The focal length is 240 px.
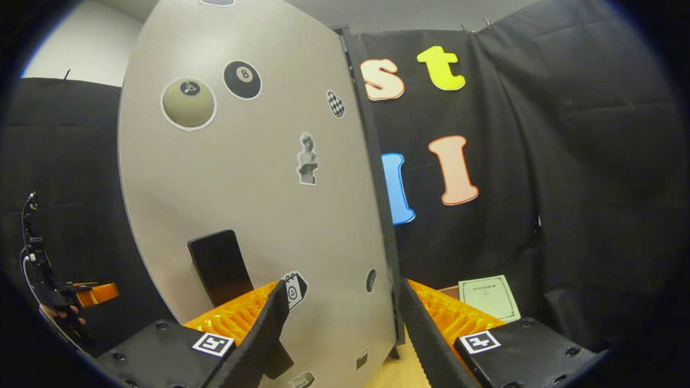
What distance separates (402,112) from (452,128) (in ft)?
0.686

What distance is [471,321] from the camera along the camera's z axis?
0.082m

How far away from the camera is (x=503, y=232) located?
2.428 feet

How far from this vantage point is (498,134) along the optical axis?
76.0 centimetres

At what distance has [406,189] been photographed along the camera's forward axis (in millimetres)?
819

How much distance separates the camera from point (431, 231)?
0.807 meters

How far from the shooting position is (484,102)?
0.793 meters

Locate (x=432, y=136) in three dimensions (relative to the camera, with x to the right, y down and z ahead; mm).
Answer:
(337, -249, 820)

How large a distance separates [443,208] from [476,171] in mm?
217

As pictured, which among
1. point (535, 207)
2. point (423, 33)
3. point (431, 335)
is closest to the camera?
point (431, 335)

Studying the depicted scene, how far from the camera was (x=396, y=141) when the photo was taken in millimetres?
827

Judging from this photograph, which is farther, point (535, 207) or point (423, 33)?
point (423, 33)

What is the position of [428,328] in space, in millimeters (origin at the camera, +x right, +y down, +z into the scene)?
(38, 70, 84)

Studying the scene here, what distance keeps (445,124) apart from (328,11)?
944 millimetres

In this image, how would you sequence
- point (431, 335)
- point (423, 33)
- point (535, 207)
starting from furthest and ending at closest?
point (423, 33)
point (535, 207)
point (431, 335)

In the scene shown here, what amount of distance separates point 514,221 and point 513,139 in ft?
1.191

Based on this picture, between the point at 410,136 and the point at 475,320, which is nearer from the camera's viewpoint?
the point at 475,320

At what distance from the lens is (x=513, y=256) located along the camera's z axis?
0.710m

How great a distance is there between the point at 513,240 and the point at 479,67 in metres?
0.870

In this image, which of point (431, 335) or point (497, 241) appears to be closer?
point (431, 335)

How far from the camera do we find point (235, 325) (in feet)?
0.275

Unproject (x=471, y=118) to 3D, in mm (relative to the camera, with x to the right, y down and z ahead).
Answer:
(516, -343, 801)

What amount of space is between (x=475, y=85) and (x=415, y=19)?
0.565 m
